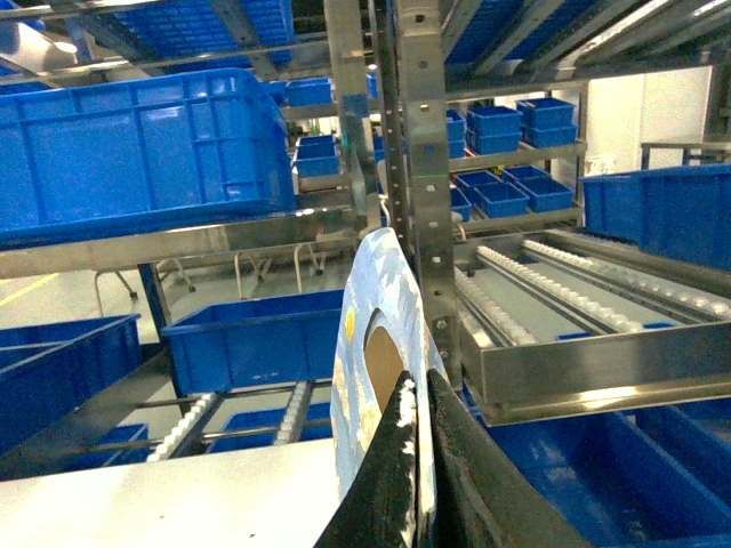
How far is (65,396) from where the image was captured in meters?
1.038

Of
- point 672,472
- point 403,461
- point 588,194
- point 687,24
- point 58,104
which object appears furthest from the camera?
point 588,194

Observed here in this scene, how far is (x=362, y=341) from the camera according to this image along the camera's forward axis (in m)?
0.152

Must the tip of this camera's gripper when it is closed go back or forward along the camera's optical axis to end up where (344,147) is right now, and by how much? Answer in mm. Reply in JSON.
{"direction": "forward", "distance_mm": 454}

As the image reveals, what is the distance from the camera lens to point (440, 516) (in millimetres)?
79

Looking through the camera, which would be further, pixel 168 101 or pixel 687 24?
pixel 687 24

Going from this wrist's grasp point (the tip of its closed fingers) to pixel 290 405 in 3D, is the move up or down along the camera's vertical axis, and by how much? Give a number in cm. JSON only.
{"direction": "down", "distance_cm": 24.1}

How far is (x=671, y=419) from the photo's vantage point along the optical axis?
3.482 feet

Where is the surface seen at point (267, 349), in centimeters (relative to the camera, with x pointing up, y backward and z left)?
(-16.1, -109.1, 25.5)

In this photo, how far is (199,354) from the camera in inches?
43.04

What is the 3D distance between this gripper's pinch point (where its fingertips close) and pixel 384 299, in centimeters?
4.0

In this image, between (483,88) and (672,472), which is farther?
(483,88)

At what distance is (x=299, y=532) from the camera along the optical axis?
1.762ft

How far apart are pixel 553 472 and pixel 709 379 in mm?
639

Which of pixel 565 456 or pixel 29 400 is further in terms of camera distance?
pixel 565 456

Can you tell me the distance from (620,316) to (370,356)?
64.1 cm

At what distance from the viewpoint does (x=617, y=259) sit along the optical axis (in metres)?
1.034

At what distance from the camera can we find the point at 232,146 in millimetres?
562

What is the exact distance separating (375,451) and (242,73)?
0.581 m

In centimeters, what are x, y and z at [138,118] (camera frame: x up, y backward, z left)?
(19.9, -55.1, 28.5)

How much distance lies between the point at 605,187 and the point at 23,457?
4.740 ft

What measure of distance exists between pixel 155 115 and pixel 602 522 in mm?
1105

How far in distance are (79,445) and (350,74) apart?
0.929 metres

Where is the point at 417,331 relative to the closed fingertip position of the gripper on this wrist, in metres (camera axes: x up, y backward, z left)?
(0.012, -0.003, -0.001)

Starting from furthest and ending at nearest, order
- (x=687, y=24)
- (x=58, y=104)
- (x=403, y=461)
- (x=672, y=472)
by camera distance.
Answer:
(x=687, y=24), (x=672, y=472), (x=58, y=104), (x=403, y=461)

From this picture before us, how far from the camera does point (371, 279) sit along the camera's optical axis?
14.8cm

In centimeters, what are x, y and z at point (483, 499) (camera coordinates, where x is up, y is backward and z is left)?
(-3.1, -6.4, -1.5)
